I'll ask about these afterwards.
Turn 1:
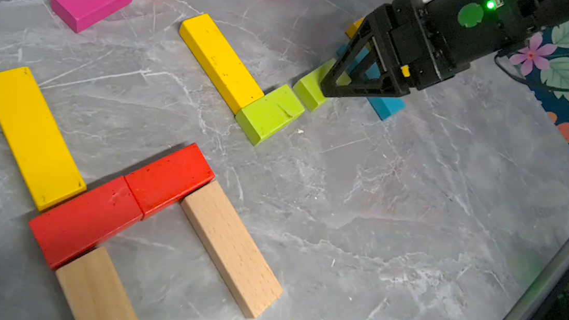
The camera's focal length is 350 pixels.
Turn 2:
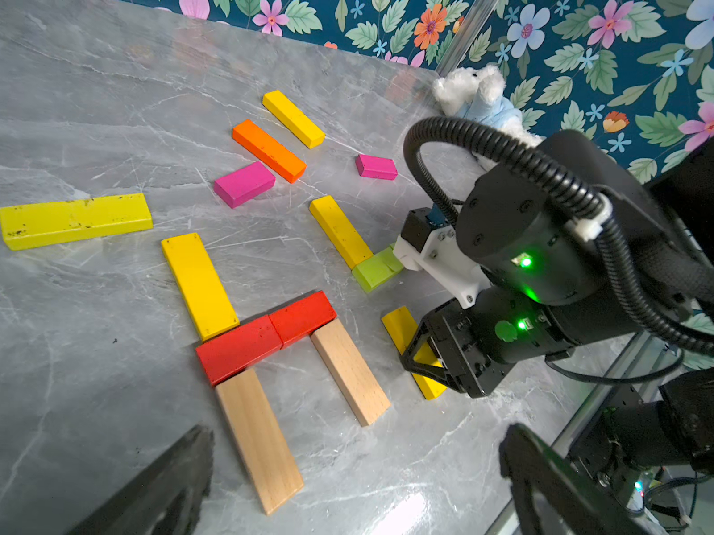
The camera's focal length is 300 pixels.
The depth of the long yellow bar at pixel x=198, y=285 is 25.1 centimetres.
